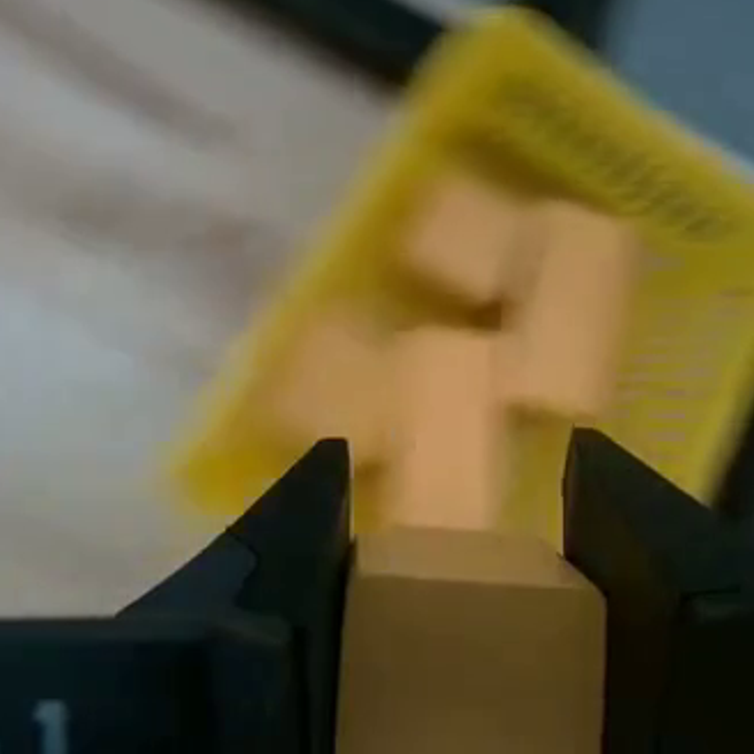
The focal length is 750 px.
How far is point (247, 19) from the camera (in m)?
0.236
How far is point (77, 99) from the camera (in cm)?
22.1
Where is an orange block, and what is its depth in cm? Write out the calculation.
Pixel: (571, 304)
Opposite edges: (552, 413), (588, 209)
Span in the image = √((588 - 552)² + (413 - 209)²) = 207 px
Real span ≈ 5.8 cm
Depth = focal length × real span / span in the image = 750 × 5.8 / 207 = 21.0 cm
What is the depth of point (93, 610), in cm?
19.8
